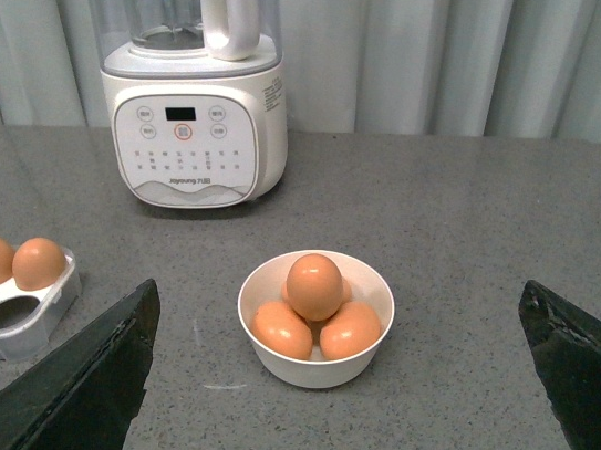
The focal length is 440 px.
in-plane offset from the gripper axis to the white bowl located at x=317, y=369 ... 0.3 inches to the right; 7.3 inches down
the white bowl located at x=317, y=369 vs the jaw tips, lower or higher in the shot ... lower
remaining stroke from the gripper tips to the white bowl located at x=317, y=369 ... 4.9 inches
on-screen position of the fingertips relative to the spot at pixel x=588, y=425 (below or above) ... above
